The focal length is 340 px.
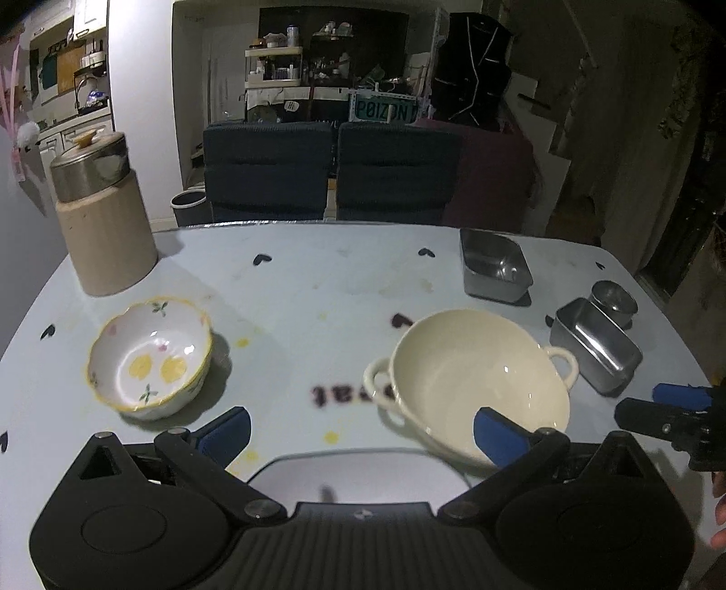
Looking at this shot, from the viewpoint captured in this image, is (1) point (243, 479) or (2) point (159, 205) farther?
(2) point (159, 205)

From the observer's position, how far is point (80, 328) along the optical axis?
0.349 meters

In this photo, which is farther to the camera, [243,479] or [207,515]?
[243,479]

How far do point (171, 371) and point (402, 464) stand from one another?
25.1cm

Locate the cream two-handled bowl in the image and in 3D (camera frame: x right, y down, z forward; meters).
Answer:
(477, 386), at (0.126, 0.061, 0.357)

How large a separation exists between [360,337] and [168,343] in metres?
0.227

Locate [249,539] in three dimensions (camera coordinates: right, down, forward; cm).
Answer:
(-2.0, 3.8, 5.0)

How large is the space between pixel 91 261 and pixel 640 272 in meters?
3.195

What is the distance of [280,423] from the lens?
307 millimetres

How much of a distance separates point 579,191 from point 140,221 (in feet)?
9.850

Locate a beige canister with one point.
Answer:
(107,227)

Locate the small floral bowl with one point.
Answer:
(152, 356)

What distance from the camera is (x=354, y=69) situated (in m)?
1.595

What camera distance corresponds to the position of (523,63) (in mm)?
1383

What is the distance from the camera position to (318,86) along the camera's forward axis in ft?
5.093

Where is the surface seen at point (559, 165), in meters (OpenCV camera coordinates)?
(1.403, -1.187, 1.912)

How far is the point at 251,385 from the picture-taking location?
1.089 ft

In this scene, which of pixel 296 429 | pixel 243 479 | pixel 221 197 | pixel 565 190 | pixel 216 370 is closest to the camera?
pixel 243 479

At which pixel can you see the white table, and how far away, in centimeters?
[318,282], 45.9 centimeters

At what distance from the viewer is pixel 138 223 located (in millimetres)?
392

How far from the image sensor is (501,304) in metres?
0.467

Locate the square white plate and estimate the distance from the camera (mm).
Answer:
(359, 472), 242 mm
